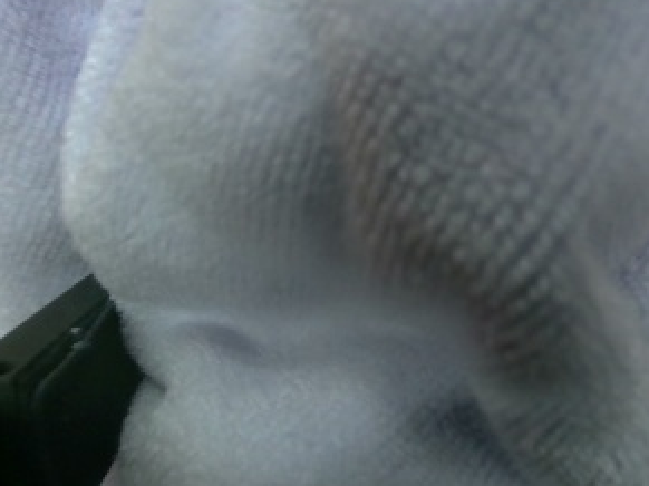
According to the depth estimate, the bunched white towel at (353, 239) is 5.7 cm from the camera.
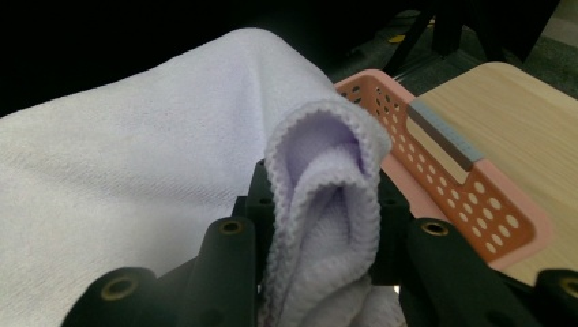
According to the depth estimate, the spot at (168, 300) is 6.2 cm from the camera.
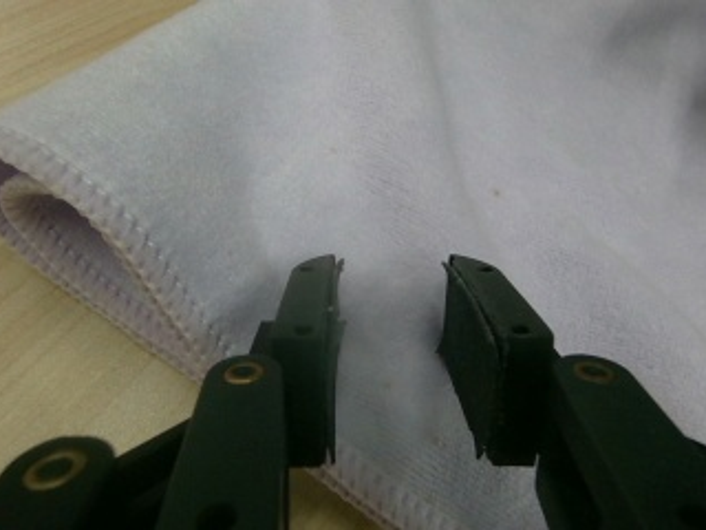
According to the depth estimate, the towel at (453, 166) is 14.2 cm from the camera.
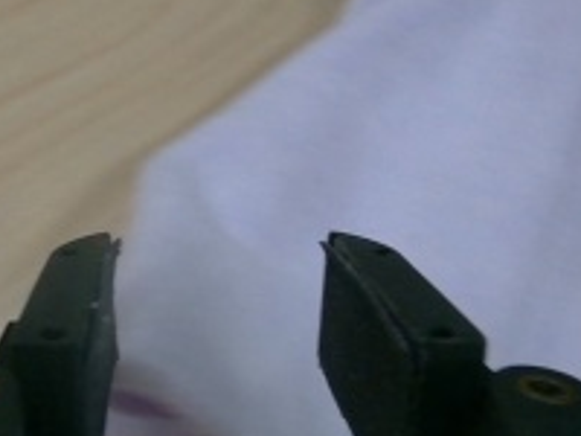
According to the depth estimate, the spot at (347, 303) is 9.5 cm from the camera.
